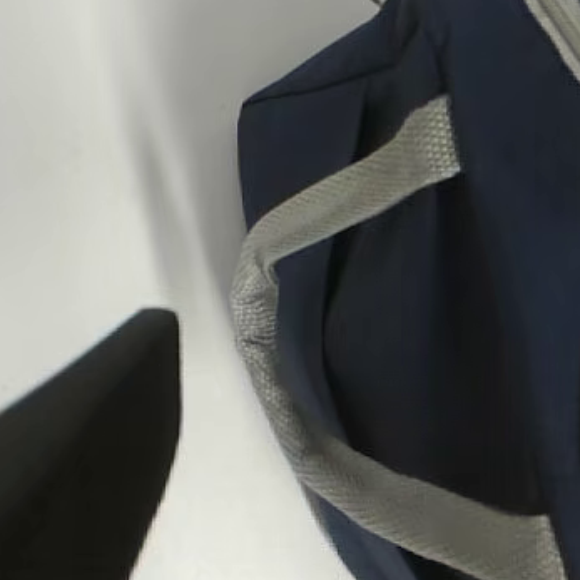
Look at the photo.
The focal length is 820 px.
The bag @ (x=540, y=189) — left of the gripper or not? No
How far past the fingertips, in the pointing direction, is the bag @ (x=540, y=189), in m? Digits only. 0.089
